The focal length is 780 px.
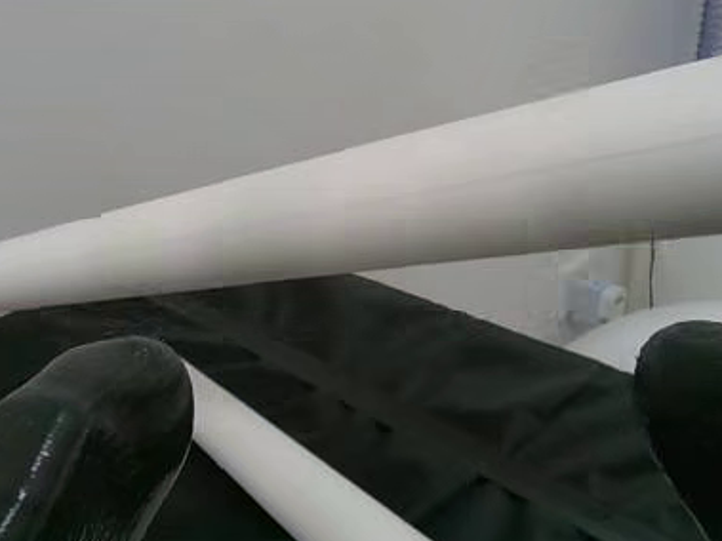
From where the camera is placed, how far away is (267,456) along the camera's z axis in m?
0.279

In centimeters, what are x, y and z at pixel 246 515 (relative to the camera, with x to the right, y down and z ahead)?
(-4.4, 9.5, 29.3)

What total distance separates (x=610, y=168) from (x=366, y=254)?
56 millimetres

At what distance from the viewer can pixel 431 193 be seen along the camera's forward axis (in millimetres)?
158

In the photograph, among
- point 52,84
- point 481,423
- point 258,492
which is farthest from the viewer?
point 52,84

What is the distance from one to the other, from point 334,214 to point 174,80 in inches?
15.16

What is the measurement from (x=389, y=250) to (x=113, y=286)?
88 mm

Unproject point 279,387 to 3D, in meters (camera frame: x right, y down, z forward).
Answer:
(-0.041, 0.059, 0.386)

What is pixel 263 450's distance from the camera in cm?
28.2

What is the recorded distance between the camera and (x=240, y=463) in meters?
0.284

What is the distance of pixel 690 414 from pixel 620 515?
0.740 ft

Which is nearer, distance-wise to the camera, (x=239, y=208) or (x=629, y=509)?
(x=239, y=208)

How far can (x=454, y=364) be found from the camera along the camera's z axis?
39.2cm

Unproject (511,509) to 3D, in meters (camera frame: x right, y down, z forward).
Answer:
(0.059, 0.094, 0.299)

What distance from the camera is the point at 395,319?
437mm

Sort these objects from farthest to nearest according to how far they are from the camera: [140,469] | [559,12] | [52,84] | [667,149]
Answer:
[559,12] > [52,84] > [667,149] > [140,469]

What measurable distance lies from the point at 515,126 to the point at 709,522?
0.292ft

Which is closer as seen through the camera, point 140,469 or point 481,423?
point 140,469

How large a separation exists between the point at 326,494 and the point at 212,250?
11.1 centimetres

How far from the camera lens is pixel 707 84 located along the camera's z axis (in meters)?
0.130

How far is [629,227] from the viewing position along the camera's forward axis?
0.466 ft

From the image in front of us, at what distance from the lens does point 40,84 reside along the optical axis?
0.445m

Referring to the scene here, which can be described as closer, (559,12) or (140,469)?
(140,469)
